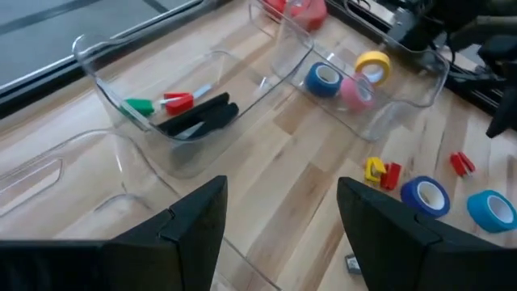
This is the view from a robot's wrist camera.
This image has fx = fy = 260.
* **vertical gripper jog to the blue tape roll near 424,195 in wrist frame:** down by 14.4 centimetres
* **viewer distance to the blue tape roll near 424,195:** 39.0 centimetres
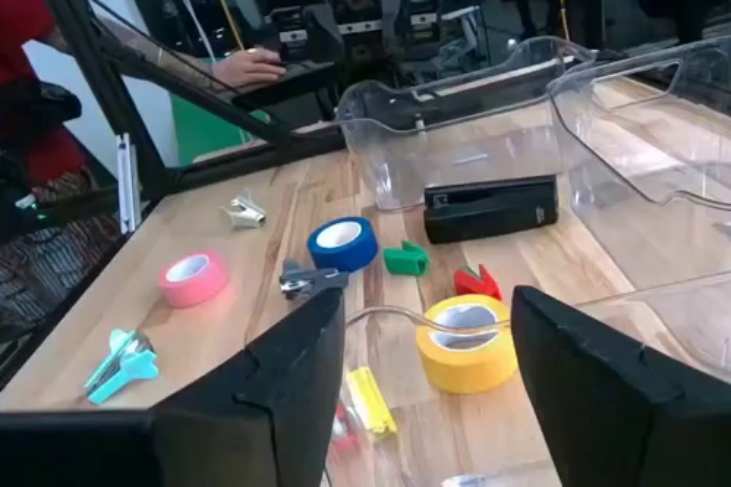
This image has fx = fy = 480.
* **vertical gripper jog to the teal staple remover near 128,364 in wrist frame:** down by 16.8 centimetres
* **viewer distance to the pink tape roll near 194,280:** 43.2 centimetres
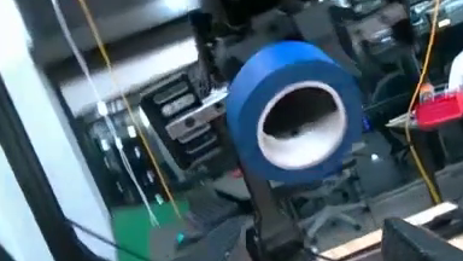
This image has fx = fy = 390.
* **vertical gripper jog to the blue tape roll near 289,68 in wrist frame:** up by 3.7 centimetres
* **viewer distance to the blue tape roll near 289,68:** 16.1 centimetres
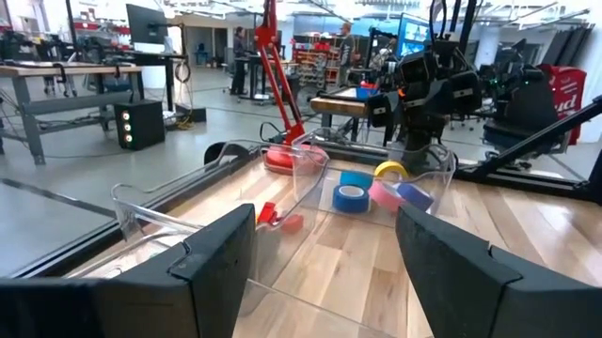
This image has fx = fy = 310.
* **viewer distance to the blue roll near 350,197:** 49.1 centimetres
